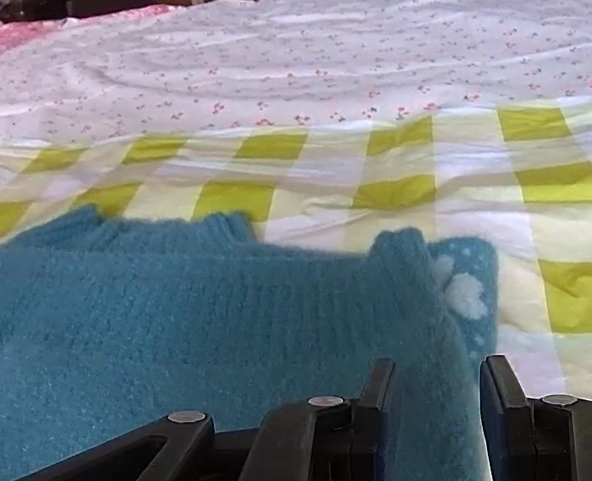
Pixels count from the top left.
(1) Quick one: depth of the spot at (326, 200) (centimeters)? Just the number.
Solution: 42.6
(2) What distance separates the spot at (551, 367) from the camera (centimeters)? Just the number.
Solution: 27.4
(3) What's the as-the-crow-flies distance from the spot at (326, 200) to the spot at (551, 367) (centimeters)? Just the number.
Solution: 20.0
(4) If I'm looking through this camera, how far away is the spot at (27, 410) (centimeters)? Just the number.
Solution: 24.6
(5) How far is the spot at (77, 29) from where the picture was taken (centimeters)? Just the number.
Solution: 124.3
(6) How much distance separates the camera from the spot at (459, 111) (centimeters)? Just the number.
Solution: 53.5
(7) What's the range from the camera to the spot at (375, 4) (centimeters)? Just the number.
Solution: 103.3
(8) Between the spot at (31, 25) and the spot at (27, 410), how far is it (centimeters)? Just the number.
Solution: 137.2
